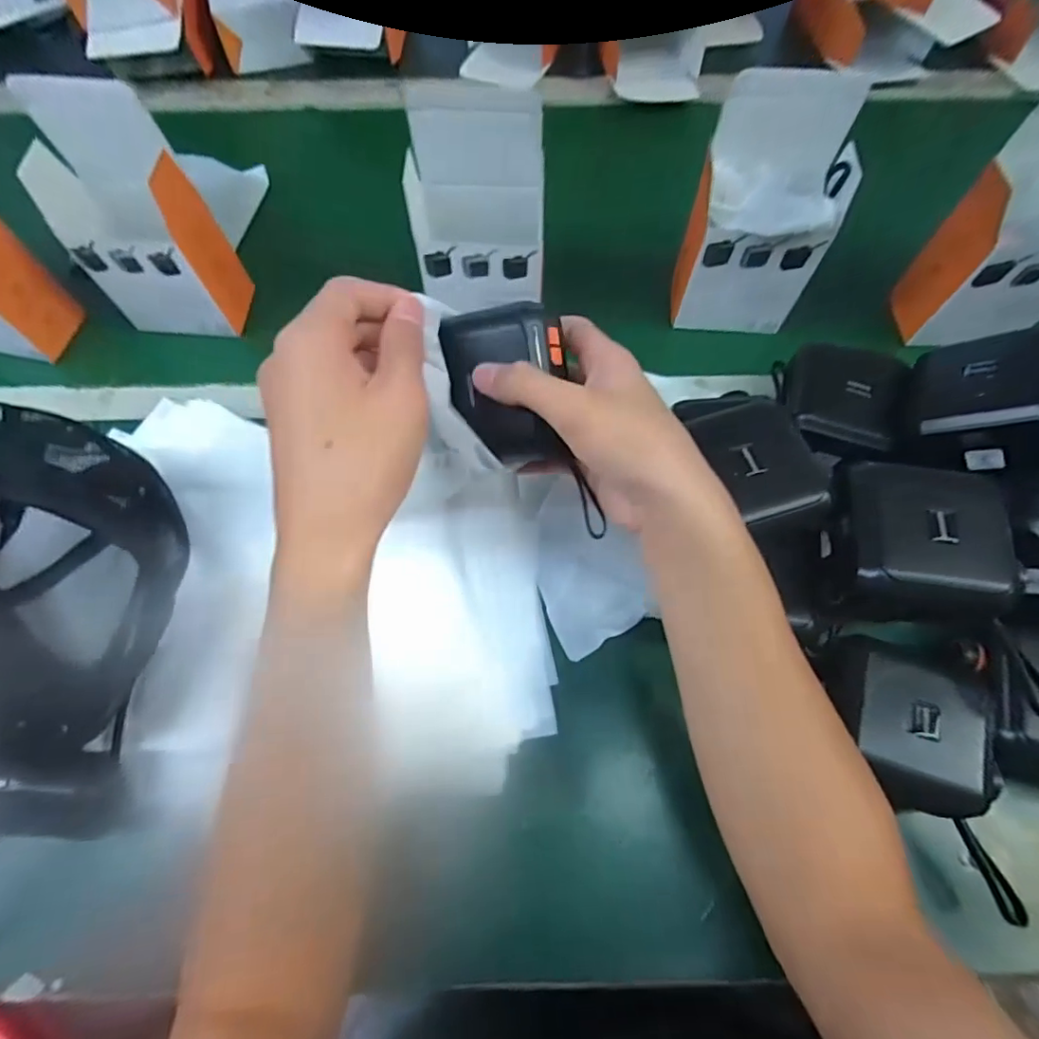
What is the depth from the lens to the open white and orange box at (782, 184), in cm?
45.6
